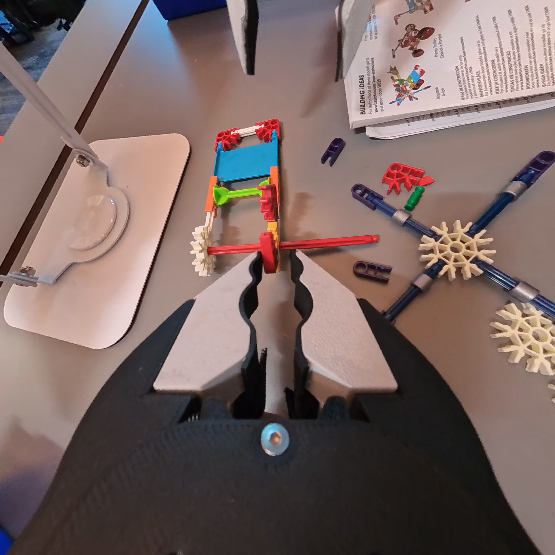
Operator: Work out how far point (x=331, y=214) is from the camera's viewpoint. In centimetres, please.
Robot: 18.0 centimetres
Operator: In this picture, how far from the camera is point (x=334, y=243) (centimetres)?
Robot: 16.3 centimetres
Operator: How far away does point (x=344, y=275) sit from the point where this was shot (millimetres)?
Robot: 164 millimetres
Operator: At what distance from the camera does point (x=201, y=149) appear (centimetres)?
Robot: 23.9 centimetres
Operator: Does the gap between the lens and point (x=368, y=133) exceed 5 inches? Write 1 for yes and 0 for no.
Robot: 1
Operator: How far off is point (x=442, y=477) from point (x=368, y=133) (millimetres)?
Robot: 207 millimetres
